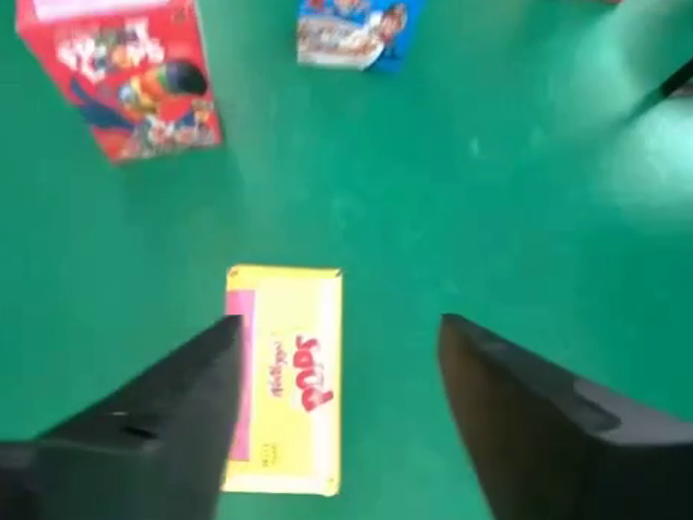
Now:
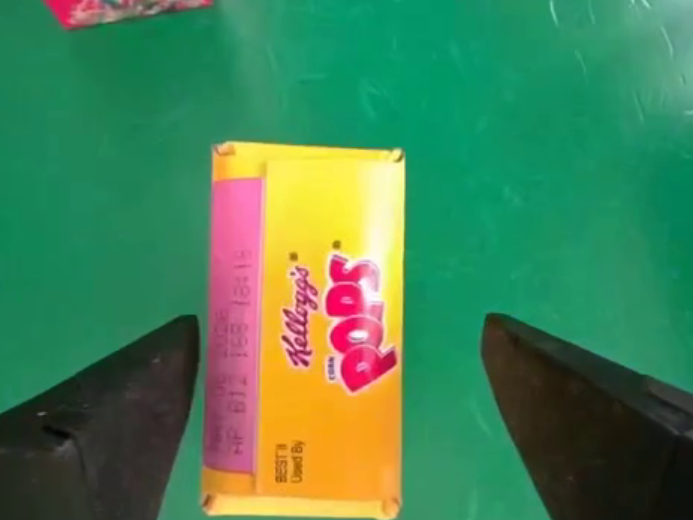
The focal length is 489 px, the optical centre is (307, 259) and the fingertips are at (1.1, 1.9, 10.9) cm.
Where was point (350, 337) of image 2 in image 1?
[306, 380]
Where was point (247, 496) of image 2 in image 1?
[244, 474]
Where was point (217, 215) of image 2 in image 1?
[228, 309]
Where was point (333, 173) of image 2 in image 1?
[298, 286]
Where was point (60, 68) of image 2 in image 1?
[109, 193]
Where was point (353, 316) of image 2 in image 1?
[308, 369]
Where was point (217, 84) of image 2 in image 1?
[226, 204]
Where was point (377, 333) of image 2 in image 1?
[322, 379]
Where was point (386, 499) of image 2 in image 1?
[327, 479]
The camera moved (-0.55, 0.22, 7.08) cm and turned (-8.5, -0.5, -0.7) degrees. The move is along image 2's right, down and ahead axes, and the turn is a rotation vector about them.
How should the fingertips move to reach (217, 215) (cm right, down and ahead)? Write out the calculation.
Same point in image 1: (228, 309)
Lens distortion: small, but the point shifts too little to triangulate reliably
Depth by eye ≈ 10.2 cm
Right of the camera = (x − centre x) × depth / focal length = (217 − 307) × 10.2 / 489 = -1.9 cm
Down from the camera = (y − centre y) × depth / focal length = (215 − 259) × 10.2 / 489 = -0.9 cm
Offset = (right, down, depth) − fingertips = (-1.9, -0.9, 10.2) − (1.1, 1.9, 10.9) = (-3.0, -2.8, -0.7) cm
Between the fingers? no
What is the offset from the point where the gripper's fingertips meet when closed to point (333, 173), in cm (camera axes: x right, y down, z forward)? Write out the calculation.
Same point in image 1: (298, 286)
Lens distortion: small
Corrected for the turn = (298, 286) rotated by (8.5, 0.5, 0.7) degrees = (302, 213)
Disparity in y = 213 − 173 = 40 px
Pixels from centre = 213 − 259 = -46 px
Depth = (focal length × move down − pixels from centre × move ahead) / disparity = (489 × 0.22 − (-46) × 7.08) / 40 = (107.58 − (-325.68)) / 40 = 433.26 / 40 = 10.8 cm
Right of the camera = (x − centre x) × depth / focal length = (333 − 307) × 10.8 / 489 = 0.6 cm
Down from the camera = (y − centre y) × depth / focal length = (173 − 259) × 10.8 / 489 = -1.9 cm
Offset = (right, down, depth) − fingertips = (0.6, -1.9, 10.8) − (1.1, 1.9, 10.9) = (-0.5, -3.8, -0.1) cm
Between the fingers? no
